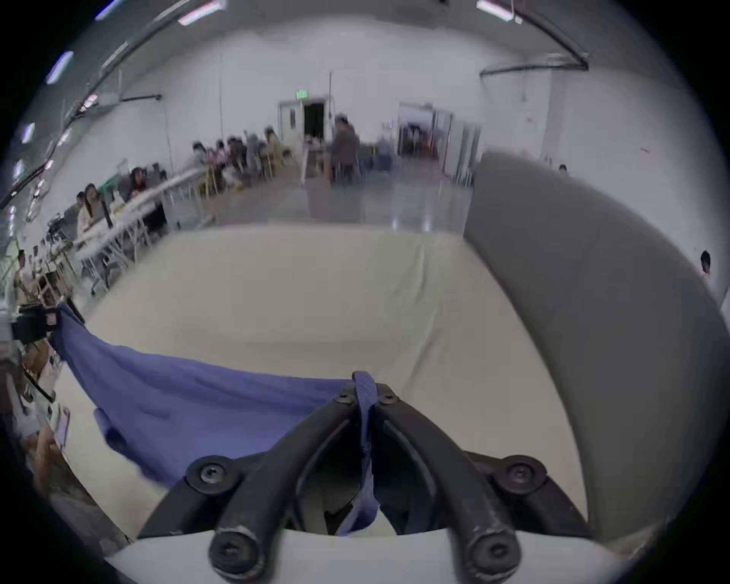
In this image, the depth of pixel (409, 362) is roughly 53.0cm.
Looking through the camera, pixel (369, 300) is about 70.0cm away.
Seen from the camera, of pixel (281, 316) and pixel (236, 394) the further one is pixel (281, 316).
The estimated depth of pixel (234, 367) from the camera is 47.4cm.
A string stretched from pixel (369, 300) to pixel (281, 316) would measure 28.2cm.
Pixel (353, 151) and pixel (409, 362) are 369.9cm apart.
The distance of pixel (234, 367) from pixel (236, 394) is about 12.4cm.
